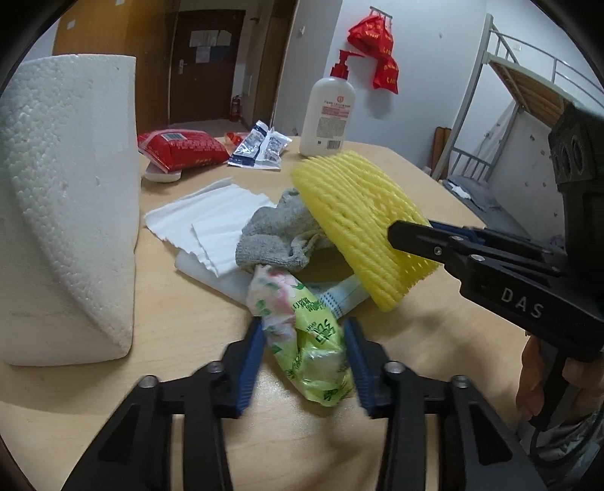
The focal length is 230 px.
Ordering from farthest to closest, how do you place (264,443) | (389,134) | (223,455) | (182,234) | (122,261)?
(389,134), (182,234), (122,261), (264,443), (223,455)

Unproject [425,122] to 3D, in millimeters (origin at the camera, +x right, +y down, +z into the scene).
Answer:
(1147, -1322, 1670)

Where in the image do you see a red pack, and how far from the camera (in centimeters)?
(185, 145), 22.6 centimeters

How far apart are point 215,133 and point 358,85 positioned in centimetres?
209.9

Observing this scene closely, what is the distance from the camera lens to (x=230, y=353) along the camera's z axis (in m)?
0.086

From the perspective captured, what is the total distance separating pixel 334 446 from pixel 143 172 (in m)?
0.349

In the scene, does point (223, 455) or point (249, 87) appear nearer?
point (223, 455)

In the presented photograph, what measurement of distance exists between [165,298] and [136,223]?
8.4cm

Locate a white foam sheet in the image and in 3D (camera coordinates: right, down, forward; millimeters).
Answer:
(215, 222), at (-78, -36, 194)

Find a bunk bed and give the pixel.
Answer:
[529,94]

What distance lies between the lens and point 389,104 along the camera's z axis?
143.3 centimetres

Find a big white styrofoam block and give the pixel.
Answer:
[64,211]

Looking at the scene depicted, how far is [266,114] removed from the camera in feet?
8.036

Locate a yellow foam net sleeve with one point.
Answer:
(359,227)

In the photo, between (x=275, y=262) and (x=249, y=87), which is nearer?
(x=275, y=262)

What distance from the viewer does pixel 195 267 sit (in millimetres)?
156

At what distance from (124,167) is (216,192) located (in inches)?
4.60

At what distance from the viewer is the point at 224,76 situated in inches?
102.95

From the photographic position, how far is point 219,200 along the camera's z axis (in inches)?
9.02

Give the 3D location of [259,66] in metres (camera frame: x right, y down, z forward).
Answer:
(-0.543, -2.429, 2.070)

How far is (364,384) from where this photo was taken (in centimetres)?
7.4

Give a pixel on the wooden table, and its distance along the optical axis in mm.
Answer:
(181,321), 136 mm

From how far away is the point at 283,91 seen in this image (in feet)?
5.509
